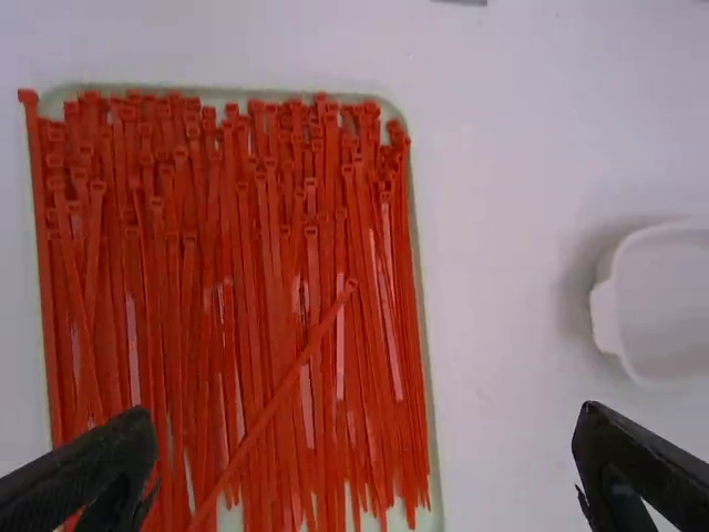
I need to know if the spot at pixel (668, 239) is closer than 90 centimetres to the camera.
yep

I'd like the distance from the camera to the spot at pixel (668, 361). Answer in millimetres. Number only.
424

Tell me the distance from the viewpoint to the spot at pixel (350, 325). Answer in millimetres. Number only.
331

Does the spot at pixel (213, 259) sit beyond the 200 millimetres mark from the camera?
yep

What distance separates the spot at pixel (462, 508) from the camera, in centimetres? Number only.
35.9

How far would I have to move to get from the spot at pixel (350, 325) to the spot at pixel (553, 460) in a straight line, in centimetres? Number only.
23.0

